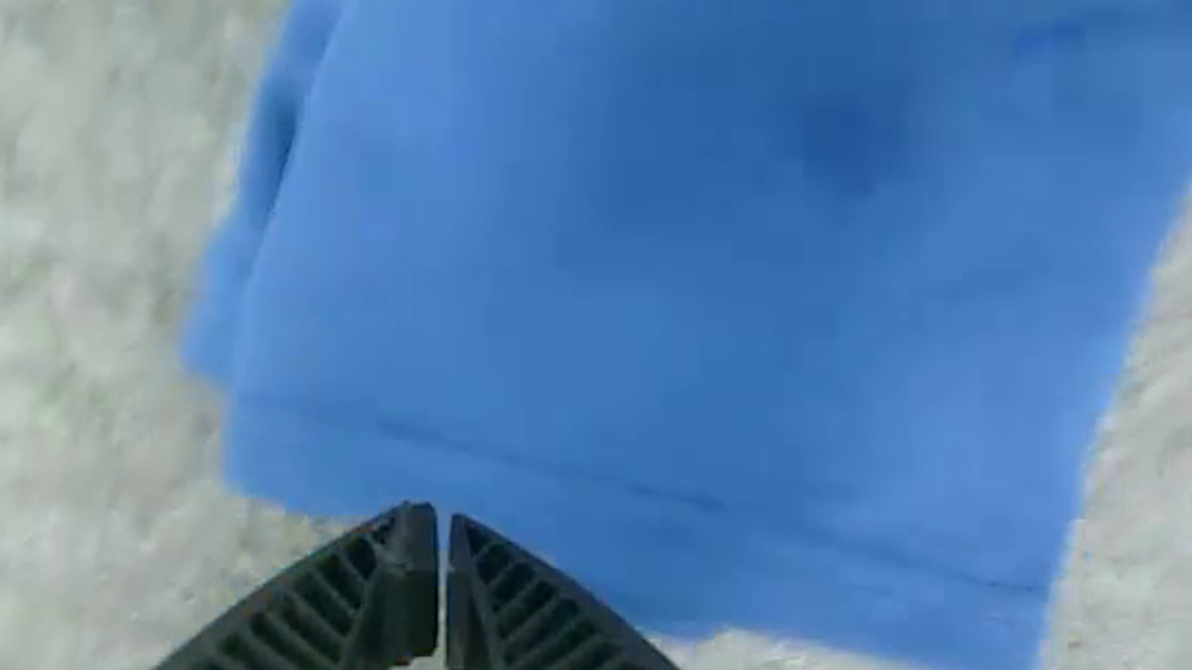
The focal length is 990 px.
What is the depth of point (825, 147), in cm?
17.1
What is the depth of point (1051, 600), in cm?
17.2
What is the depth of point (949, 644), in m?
0.173
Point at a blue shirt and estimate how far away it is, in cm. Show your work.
Position in the image: (728, 220)
Endpoints: (253, 124), (1149, 276)
Size in pixels = sqrt((1149 - 253)^2 + (276 - 124)^2) = 909 px
Actual size ≈ 15.8 cm
Distance = focal length * actual size / size in pixels = 990 * 15.8 / 909 = 17.2 cm
